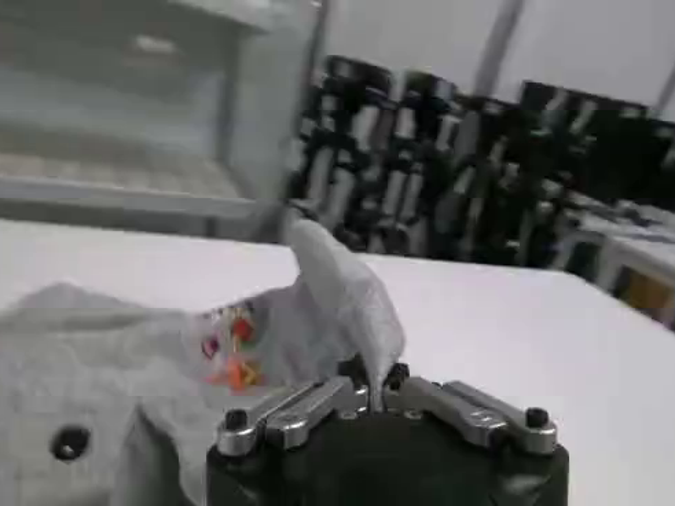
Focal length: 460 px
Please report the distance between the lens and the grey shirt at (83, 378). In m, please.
approx. 0.28 m
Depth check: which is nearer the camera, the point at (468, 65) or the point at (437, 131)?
the point at (437, 131)
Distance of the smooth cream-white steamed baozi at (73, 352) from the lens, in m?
I can't see the smooth cream-white steamed baozi here.
